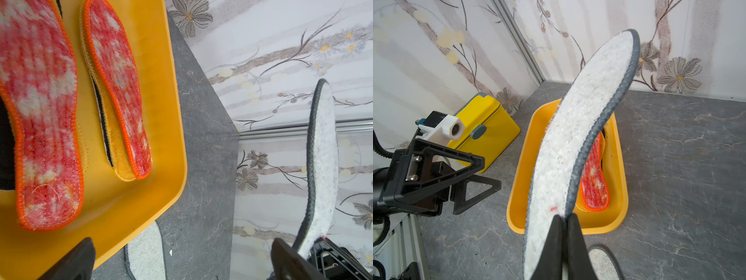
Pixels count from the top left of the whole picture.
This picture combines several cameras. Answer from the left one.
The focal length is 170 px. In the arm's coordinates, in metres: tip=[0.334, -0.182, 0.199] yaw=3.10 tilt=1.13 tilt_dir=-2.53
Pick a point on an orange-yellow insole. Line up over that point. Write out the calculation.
Orange-yellow insole: pixel (117, 153)
Spot straight below the gripper: (53, 214)
Offset right in the picture: about 0.075 m
Offset up in the picture: about 0.061 m
Picture right, in the arm's axes = (cos(yaw), sin(yaw)) = (cos(3.10), sin(3.10)) = (-0.999, 0.042)
Picture up, in the arm's axes = (-sin(yaw), cos(yaw)) = (-0.042, -0.999)
Move = offset right * picture right + offset up * picture up = 0.075 * (-0.999, 0.042) + 0.061 * (-0.042, -0.999) = (-0.077, -0.058) m
Target = tip + move = (0.334, -0.182) + (-0.077, -0.058) = (0.257, -0.240) m
Length of the move = sqrt((-0.077)^2 + (-0.058)^2) = 0.096 m
Lined up already (within 0.02 m)? 0.096 >= 0.02, so no
